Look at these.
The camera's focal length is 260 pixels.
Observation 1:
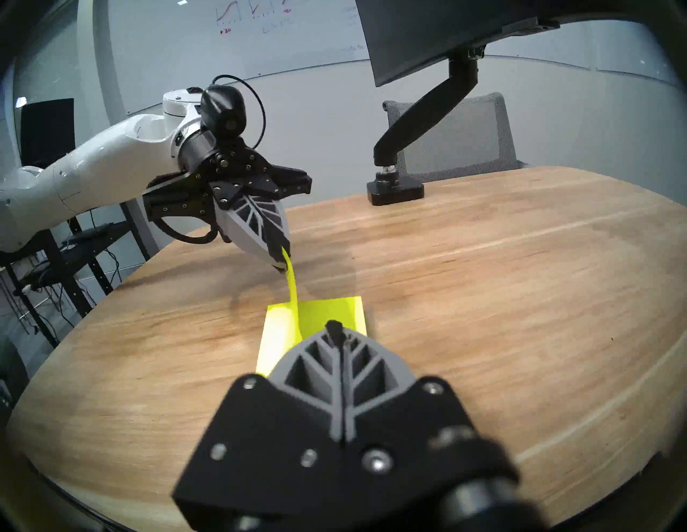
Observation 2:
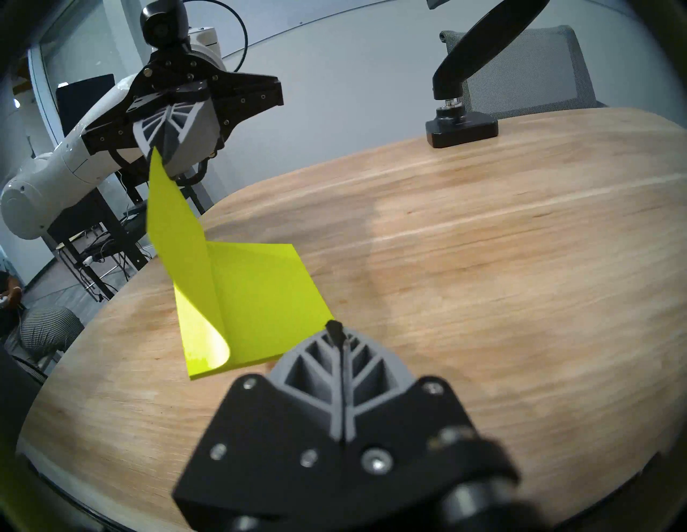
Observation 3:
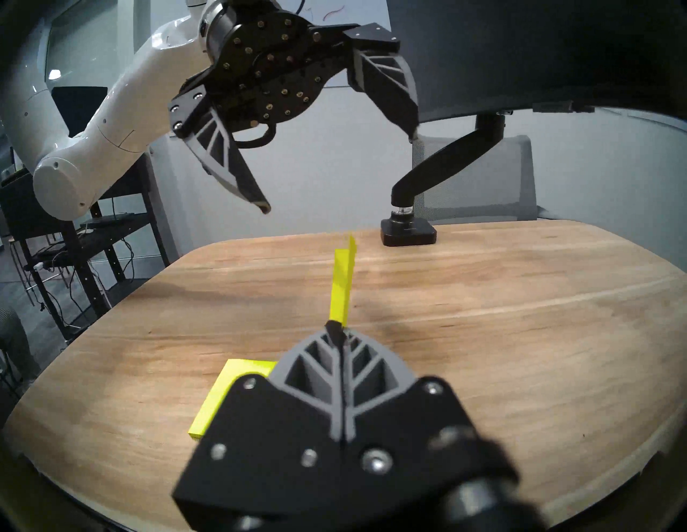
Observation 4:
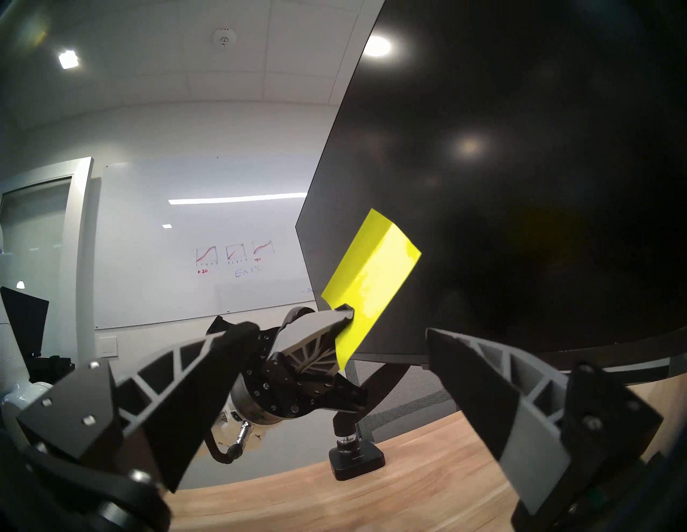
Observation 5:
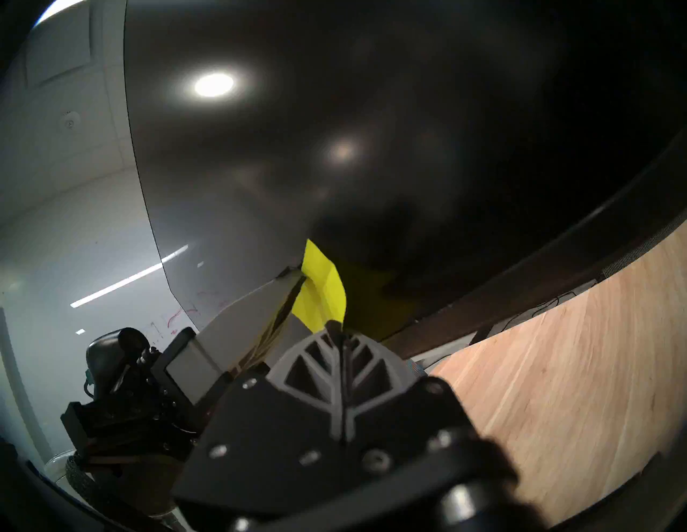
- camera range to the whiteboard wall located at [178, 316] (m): 1.65
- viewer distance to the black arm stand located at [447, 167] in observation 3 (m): 0.42
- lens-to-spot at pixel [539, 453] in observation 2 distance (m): 0.07
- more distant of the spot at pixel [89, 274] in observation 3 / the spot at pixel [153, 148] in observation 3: spot at pixel [153, 148] in observation 3
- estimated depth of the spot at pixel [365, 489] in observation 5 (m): 0.04
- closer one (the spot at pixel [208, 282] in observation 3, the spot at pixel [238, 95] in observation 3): spot at pixel [238, 95] in observation 3
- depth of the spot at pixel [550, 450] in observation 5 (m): 0.21
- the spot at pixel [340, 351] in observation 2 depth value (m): 0.09
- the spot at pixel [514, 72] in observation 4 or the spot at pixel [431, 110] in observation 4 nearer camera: spot at pixel [514, 72] in observation 4
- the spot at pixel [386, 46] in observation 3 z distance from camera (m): 0.14
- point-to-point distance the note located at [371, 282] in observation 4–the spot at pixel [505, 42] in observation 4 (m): 0.18
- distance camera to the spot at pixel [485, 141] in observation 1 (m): 0.87
